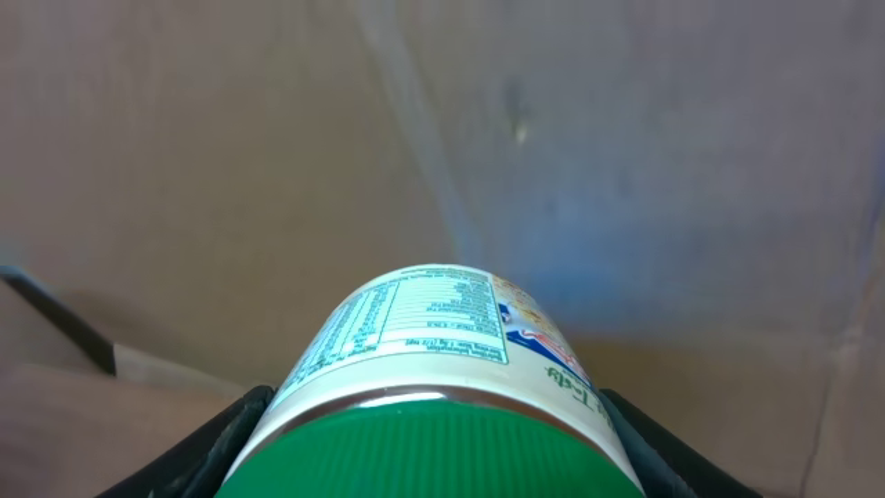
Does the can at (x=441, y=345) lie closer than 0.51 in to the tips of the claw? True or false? False
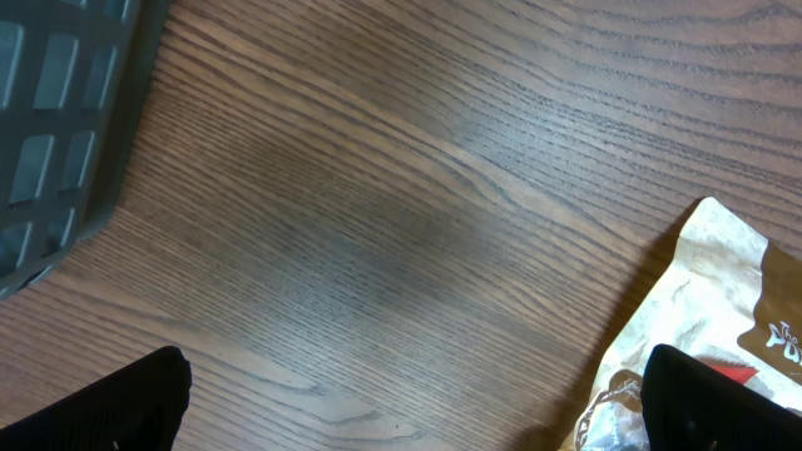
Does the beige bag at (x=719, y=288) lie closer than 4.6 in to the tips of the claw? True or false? False
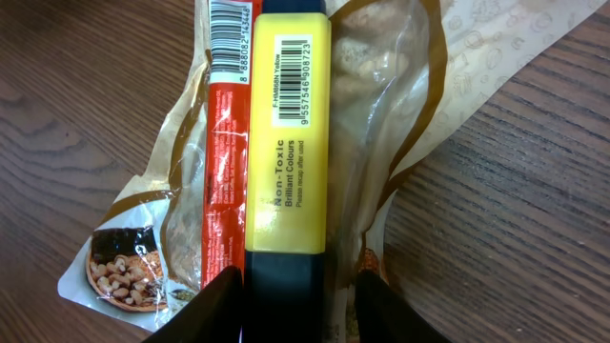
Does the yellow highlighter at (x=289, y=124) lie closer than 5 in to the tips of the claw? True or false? True
